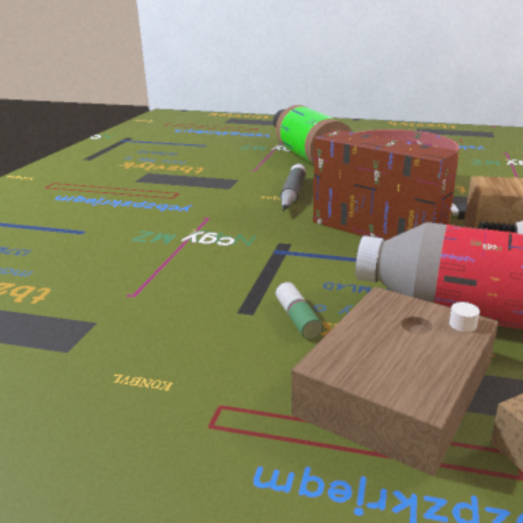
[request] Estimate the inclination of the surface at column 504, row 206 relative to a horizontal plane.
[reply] 90 degrees.
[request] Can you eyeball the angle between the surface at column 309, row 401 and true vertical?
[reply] 0 degrees.
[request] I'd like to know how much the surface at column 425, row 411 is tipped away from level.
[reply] 1 degree.
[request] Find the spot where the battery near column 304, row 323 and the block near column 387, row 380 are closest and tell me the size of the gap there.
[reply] 2.0 centimetres.
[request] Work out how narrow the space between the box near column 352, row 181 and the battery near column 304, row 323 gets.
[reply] 11.8 centimetres.
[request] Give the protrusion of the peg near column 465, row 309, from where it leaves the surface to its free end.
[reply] 1.0 centimetres.
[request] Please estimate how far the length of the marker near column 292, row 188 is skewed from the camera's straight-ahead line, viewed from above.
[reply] 11 degrees.
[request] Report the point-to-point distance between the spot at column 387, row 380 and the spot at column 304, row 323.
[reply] 8.5 centimetres.
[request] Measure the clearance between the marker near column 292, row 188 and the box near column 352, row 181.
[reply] 2.7 centimetres.
